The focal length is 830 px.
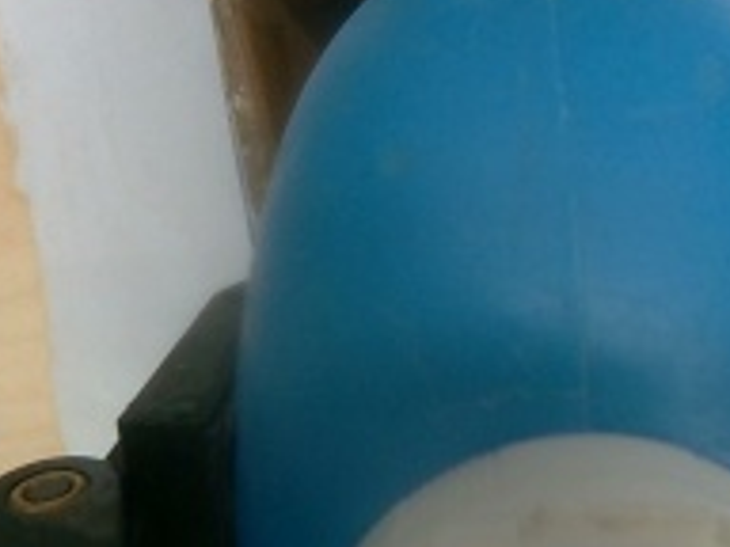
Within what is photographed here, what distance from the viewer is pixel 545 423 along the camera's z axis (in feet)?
0.217

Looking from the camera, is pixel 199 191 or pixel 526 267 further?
pixel 199 191

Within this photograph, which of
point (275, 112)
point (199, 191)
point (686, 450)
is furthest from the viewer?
point (199, 191)

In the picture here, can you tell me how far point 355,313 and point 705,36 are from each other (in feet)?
0.146

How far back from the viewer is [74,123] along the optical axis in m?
0.321

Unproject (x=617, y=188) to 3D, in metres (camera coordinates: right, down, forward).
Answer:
(0.022, -0.008, 0.071)

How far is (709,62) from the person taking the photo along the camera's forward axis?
7.8 centimetres

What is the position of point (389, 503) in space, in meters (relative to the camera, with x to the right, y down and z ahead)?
(0.002, 0.019, 0.069)

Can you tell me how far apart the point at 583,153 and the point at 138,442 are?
49mm

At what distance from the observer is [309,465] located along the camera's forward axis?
0.073 meters

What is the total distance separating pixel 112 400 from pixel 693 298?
0.305 metres

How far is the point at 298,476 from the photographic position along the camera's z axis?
7.4cm

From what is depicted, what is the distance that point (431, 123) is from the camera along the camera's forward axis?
7.7cm

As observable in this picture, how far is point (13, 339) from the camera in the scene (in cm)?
35.9

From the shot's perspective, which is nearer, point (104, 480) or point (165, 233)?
point (104, 480)

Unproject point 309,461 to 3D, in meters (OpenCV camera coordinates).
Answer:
(-0.005, 0.017, 0.073)

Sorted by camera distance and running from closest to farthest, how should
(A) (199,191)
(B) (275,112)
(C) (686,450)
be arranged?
(C) (686,450) < (B) (275,112) < (A) (199,191)

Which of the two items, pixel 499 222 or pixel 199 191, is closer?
pixel 499 222

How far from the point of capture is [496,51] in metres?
0.079

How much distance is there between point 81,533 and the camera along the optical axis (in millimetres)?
67

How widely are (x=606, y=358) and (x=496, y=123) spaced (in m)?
0.024

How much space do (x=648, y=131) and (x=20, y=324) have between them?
0.331 m
